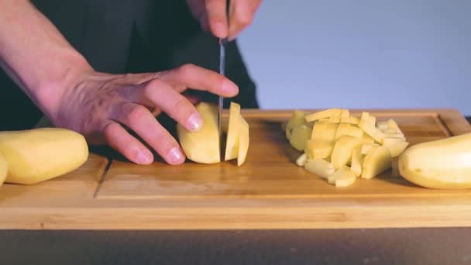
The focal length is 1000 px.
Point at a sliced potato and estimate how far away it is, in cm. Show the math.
Pixel: (232, 132)
Edges: (229, 160), (235, 103)
Size in the image = sqrt((235 - 229)^2 + (160 - 103)^2) = 57 px
Physical size ≈ 5.6 cm
Distance = focal length * physical size / size in the image = 1000 * 5.6 / 57 = 98.2 cm
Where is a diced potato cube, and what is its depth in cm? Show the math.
Pixel: (323, 115)
Edges: (306, 118), (340, 110)
Size in the image = sqrt((340 - 306)^2 + (118 - 110)^2) = 35 px
Physical size ≈ 3.5 cm
Distance = focal length * physical size / size in the image = 1000 * 3.5 / 35 = 100.0 cm
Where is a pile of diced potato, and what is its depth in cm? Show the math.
Pixel: (344, 144)
Edges: (287, 136), (403, 150)
Size in the image = sqrt((403 - 287)^2 + (150 - 136)^2) = 117 px
Physical size ≈ 11.4 cm
Distance = focal length * physical size / size in the image = 1000 * 11.4 / 117 = 97.4 cm
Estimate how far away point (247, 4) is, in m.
1.09
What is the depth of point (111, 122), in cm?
99.7
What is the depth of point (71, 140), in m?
0.95
